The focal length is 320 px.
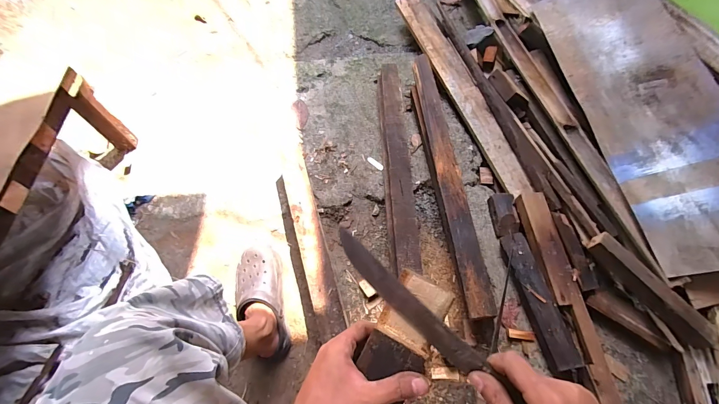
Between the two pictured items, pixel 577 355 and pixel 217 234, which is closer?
pixel 577 355

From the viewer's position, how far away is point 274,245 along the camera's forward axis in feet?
2.969

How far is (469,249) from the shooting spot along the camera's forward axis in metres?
0.759

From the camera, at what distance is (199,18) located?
54.80 inches

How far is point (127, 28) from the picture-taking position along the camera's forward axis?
141.6 cm

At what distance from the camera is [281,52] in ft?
4.183

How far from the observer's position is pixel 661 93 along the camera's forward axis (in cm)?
85.7

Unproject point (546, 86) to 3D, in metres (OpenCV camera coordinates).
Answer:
(0.590, -0.367, 1.027)

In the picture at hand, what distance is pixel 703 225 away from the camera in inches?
29.21

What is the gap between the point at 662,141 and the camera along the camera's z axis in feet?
2.699

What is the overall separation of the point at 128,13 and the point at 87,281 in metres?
1.294

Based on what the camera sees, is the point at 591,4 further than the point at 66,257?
Yes

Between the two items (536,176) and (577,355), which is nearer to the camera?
(577,355)

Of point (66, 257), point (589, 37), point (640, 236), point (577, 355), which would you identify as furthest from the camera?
point (589, 37)

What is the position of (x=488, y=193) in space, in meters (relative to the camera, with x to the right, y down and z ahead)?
(0.378, -0.025, 0.948)

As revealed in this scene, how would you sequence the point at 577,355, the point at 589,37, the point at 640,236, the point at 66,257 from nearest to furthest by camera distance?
1. the point at 577,355
2. the point at 640,236
3. the point at 66,257
4. the point at 589,37

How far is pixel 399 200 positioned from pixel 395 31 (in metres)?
0.828

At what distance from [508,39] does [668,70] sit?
456 millimetres

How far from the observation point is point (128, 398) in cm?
29.8

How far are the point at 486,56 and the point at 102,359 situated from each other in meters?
1.254

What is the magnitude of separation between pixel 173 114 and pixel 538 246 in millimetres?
1269

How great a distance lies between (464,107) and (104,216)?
1.099 m

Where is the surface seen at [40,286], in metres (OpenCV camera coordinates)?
(-0.840, 0.223, 0.855)
